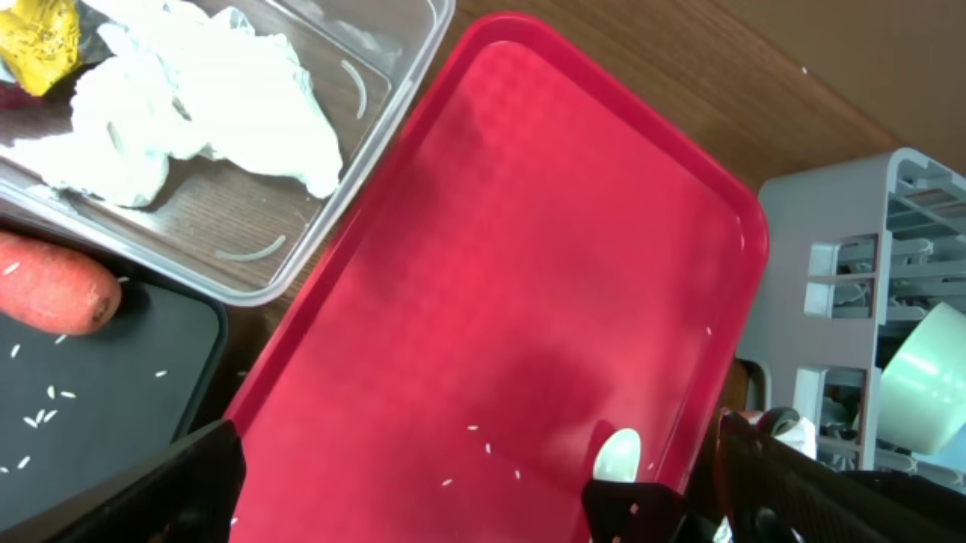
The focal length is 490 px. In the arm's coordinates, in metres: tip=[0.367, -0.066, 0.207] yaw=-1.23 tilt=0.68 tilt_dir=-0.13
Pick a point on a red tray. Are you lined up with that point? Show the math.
Red tray: pixel (521, 308)
Where the gripper would land if lowered straight down: (358, 371)
Error right in the image ~ 0.108 m
Error up in the image ~ 0.042 m
Image right, in the arm's axes = (cos(yaw), sin(yaw)) = (cos(-1.23), sin(-1.23)) = (0.334, -0.942)
Image up, in the arm's axes = (-sin(yaw), cos(yaw)) = (0.942, 0.334)
Move = error right * image right + error up * image up = 0.108 * (0.334, -0.942) + 0.042 * (0.942, 0.334) = (0.076, -0.088) m
Goal = tip + move = (0.367, -0.066) + (0.076, -0.088) = (0.443, -0.154) m
Length of the move = sqrt(0.076**2 + (-0.088)**2) = 0.116 m
Lined up (within 0.02 m)? 0.116 >= 0.02, so no
